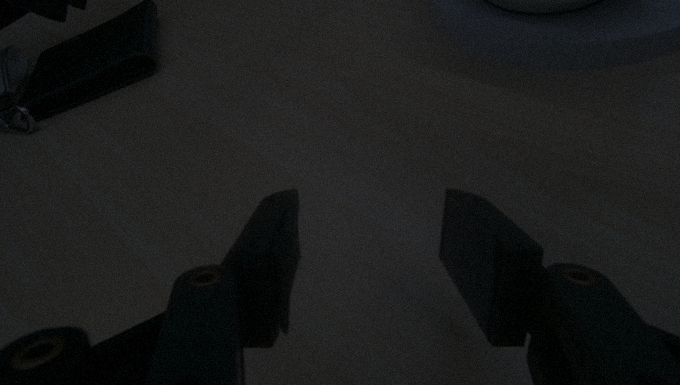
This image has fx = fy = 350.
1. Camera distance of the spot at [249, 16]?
28.6 cm
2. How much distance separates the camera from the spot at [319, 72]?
22.3 cm
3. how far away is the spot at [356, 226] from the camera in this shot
15.6 cm
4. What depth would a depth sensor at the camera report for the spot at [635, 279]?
11.9 cm
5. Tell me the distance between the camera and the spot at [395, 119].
18.6 cm
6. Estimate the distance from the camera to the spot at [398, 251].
14.5 cm
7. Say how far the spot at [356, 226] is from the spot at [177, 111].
16.0 cm
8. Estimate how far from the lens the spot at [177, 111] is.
23.7 cm
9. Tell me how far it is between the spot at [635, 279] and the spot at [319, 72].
18.8 cm
